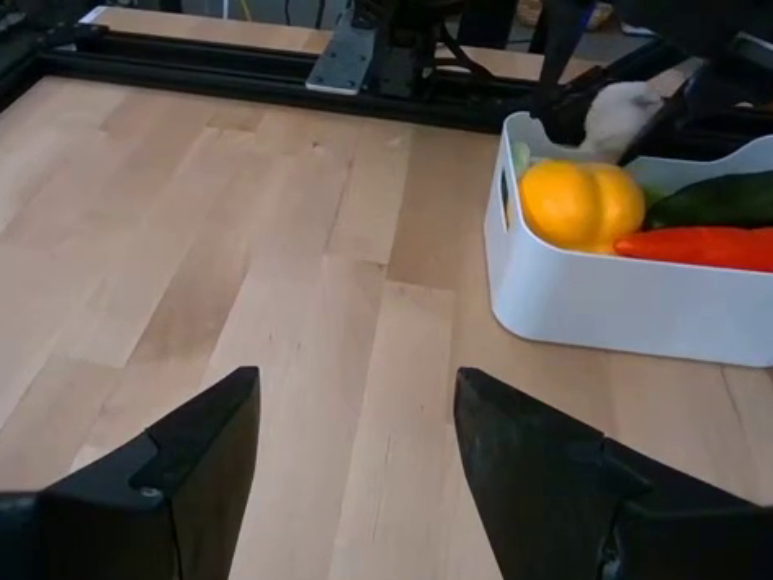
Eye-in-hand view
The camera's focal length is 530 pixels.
Operator: If the yellow pepper seen at 580,196 were pulled directly toward the cucumber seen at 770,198, would it move to the right or left in the image?
Robot: right
Operator: Putting the cucumber and the yellow pepper seen at 580,196 in a lunchbox without changing their sideways order in the image, on which side does the cucumber end up: right or left?
Robot: right
